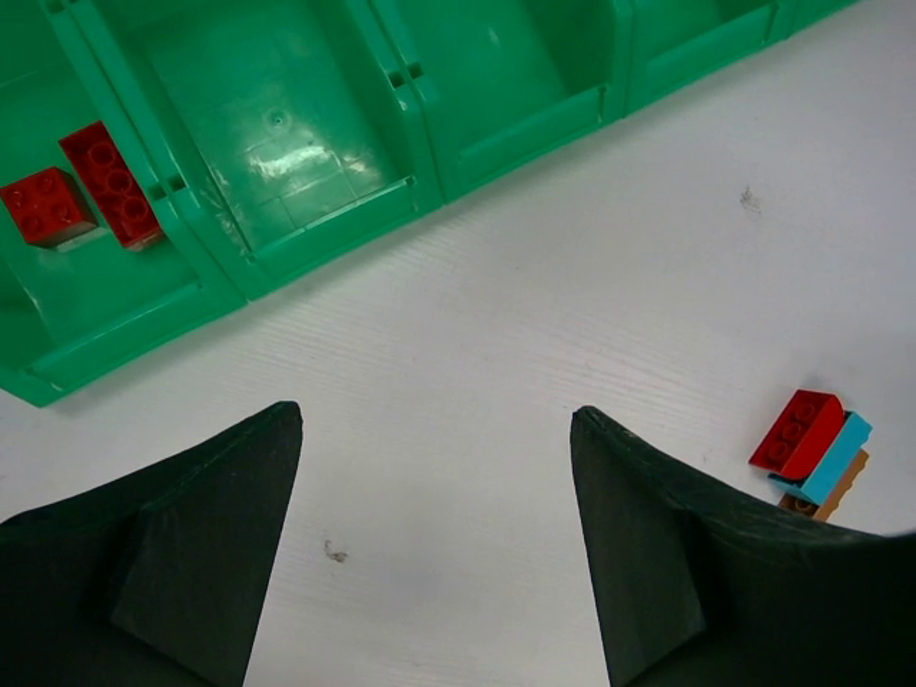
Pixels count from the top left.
Scanning the image like a line of English text, which would you come to first, the red lego at (x=46, y=203) or the brown lego at (x=853, y=468)? the red lego
From the camera's view, which side of the red lego at (x=46, y=203), right or left, is farther from the gripper? left
If the hand sits mid-frame, which side of it, right or left, has less room to spare because of the brown lego at (x=853, y=468)? right
